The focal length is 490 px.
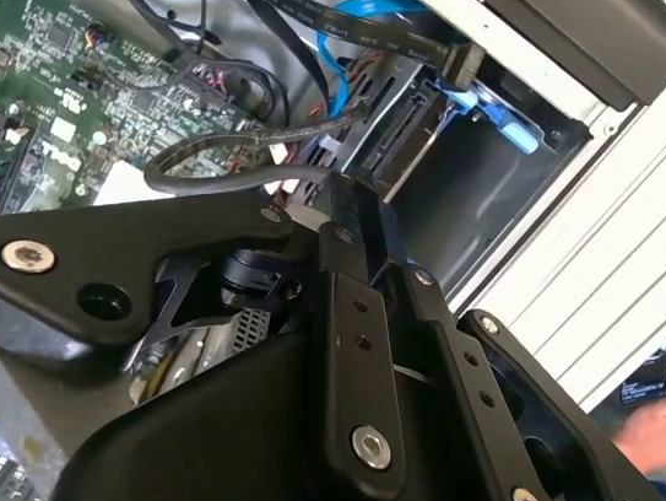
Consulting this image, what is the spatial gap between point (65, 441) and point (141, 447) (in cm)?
1.1

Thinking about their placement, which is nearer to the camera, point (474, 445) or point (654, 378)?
point (474, 445)

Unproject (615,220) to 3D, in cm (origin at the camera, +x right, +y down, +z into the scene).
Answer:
(21.7, -2.3, 36.8)

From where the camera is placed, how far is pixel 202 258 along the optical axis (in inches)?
3.84

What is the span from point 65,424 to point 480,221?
7.69 inches

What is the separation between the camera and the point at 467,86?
0.149 meters

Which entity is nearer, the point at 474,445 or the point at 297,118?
the point at 474,445

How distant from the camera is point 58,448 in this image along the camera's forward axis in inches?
2.46

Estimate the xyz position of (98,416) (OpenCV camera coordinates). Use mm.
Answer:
(-32, 23, 68)

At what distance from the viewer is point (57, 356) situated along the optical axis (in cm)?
6.7

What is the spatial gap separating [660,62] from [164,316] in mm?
181

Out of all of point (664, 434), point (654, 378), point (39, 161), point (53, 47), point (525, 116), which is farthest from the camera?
point (664, 434)

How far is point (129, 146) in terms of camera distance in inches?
12.69

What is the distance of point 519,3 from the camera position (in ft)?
0.510

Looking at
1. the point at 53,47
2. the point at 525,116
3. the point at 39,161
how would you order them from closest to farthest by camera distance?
1. the point at 525,116
2. the point at 53,47
3. the point at 39,161

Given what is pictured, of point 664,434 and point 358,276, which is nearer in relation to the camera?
point 358,276

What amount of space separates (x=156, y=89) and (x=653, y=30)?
0.267 m

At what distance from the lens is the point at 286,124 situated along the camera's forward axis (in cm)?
32.4

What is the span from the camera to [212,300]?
10.8 centimetres

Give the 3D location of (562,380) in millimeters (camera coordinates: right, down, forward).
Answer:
(207, 117, 439)

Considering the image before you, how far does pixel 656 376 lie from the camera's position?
23.18 inches

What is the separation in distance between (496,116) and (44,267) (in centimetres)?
17.9

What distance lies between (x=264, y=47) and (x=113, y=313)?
0.891 feet
